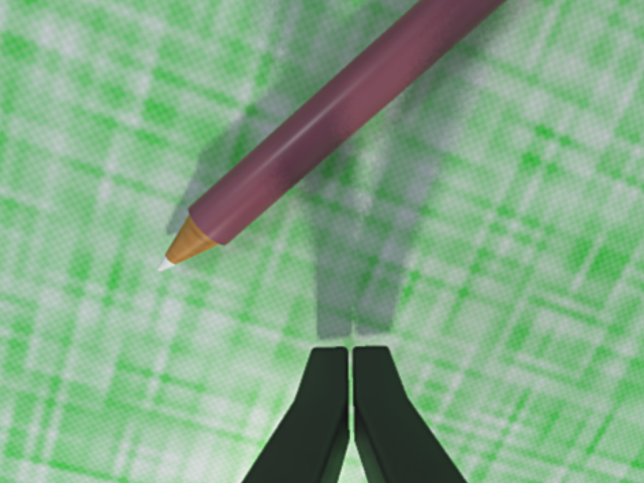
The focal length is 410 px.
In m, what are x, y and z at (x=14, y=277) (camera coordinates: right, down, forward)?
(-0.074, 0.009, 0.107)

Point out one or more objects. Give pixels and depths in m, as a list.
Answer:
- marker [328,119]: 0.086 m

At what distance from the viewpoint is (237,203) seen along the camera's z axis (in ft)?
0.295

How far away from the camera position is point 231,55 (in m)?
0.094

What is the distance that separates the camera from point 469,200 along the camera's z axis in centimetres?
10.1

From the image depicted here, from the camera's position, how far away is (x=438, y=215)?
10.2 centimetres

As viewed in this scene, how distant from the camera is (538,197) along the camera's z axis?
0.332ft

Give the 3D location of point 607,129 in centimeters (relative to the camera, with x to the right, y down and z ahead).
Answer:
(7.0, -2.8, 9.7)

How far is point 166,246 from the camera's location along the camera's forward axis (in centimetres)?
10.5

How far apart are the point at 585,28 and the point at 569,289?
6.5 cm

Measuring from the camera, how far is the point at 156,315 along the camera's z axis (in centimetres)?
10.9

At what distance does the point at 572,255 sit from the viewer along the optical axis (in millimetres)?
105

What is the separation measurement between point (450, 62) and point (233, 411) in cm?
10.6

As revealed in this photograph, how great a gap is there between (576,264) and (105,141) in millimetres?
121

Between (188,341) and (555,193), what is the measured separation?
0.335 feet
